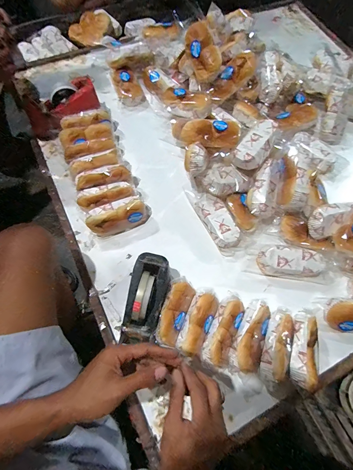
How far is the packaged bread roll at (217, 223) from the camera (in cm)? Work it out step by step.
Endpoints: (200, 196), (233, 251)
Real span ~ 16.0 cm
Apparent span = sqrt((233 - 200)**2 + (251 - 196)**2) = 64 px
Focal length ~ 260 px
Distance from the camera = focal length * real span / apparent span = 260 * 16.0 / 64 = 65.0 cm
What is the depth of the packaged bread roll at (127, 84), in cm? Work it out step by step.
Endpoints: (119, 68), (135, 105)
Real span ~ 12.9 cm
Apparent span = sqrt((135 - 119)**2 + (105 - 68)**2) = 40 px
Distance from the camera = focal length * real span / apparent span = 260 * 12.9 / 40 = 83.8 cm
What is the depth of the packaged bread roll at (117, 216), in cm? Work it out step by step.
Endpoints: (87, 227), (148, 207)
Real span ~ 15.9 cm
Apparent span = sqrt((148 - 87)**2 + (227 - 207)**2) = 64 px
Distance from the camera = focal length * real span / apparent span = 260 * 15.9 / 64 = 64.6 cm
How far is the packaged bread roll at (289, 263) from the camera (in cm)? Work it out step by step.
Endpoints: (244, 262), (333, 274)
Real span ~ 21.1 cm
Apparent span = sqrt((333 - 244)**2 + (274 - 262)**2) = 90 px
Distance from the camera = focal length * real span / apparent span = 260 * 21.1 / 90 = 61.0 cm
